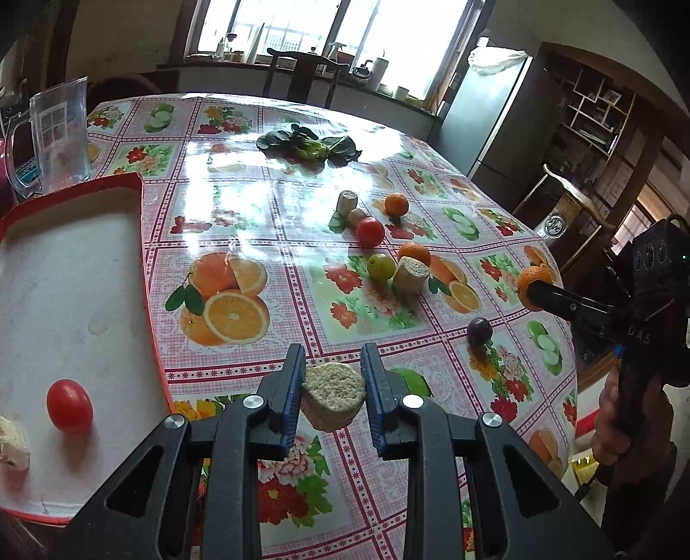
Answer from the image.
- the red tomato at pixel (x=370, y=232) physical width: 3.0 cm
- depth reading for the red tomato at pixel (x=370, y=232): 27.4 cm
